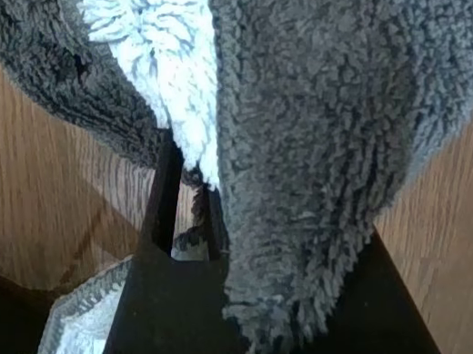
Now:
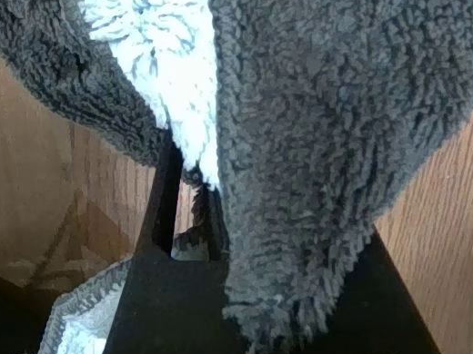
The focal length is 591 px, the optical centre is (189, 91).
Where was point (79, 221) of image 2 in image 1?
out of view
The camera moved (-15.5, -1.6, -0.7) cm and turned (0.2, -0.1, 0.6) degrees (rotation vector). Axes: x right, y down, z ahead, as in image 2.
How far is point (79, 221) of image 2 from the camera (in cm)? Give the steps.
Same point in image 1: out of view, so can't triangulate
Estimated depth ≈ 53.2 cm
